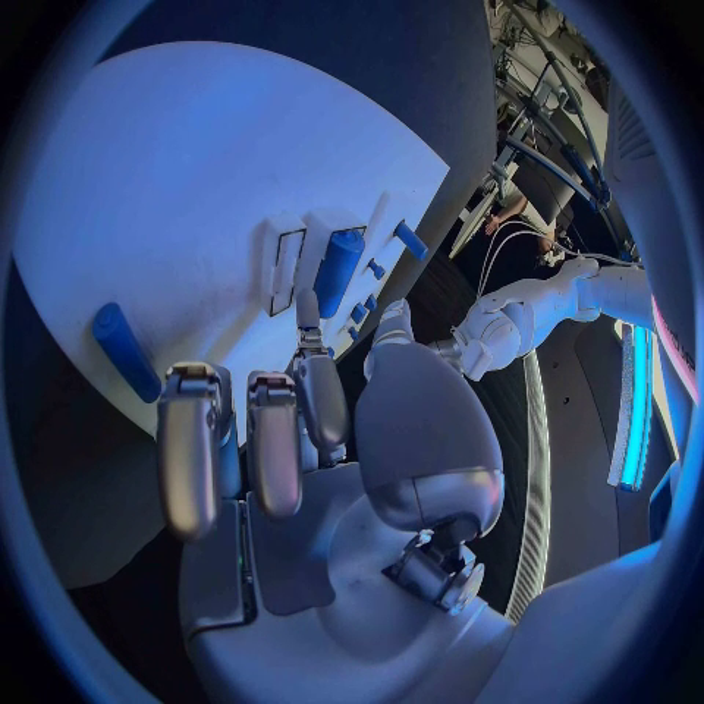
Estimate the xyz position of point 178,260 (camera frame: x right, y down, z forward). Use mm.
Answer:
(-75, -32, 65)

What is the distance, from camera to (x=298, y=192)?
0.313ft

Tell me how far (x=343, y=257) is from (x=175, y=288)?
97mm

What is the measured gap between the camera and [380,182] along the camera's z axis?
0.142 m

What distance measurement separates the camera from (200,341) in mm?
104

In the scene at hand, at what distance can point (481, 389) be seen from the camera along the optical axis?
136.8 cm

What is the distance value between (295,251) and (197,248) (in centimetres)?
5.4

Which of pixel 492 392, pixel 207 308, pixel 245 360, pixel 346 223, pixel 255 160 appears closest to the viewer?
pixel 255 160

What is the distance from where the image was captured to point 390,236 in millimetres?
233

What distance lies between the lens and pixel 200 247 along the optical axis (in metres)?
0.071

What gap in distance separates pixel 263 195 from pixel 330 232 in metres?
0.044

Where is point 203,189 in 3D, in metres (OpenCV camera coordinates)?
(-0.057, -0.051, 0.057)

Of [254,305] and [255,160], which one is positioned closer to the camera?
[255,160]

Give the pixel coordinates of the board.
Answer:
(176, 192)

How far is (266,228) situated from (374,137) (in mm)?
87

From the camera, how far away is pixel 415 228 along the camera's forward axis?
288 mm

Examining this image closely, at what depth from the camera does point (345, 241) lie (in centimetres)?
12.0

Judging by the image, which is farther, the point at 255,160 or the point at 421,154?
the point at 421,154
